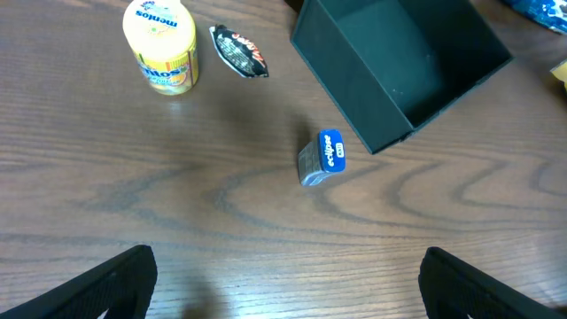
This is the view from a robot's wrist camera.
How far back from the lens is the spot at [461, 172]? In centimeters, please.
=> 38.1 centimeters
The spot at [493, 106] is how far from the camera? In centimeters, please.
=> 42.7 centimeters
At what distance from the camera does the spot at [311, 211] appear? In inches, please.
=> 12.6 inches
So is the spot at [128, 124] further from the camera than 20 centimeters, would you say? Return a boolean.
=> True
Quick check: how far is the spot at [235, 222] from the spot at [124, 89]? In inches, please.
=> 7.2 inches
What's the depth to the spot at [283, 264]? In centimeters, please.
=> 29.8 centimeters
